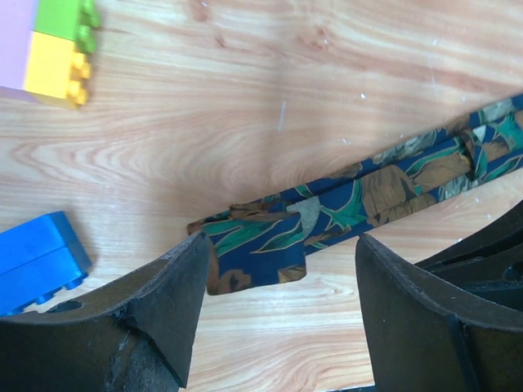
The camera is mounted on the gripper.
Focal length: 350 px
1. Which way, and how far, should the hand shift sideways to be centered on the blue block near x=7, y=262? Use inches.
About 5.6 in to the left.
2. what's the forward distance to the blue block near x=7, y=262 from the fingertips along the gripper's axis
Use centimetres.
That'd be 0.7 cm.
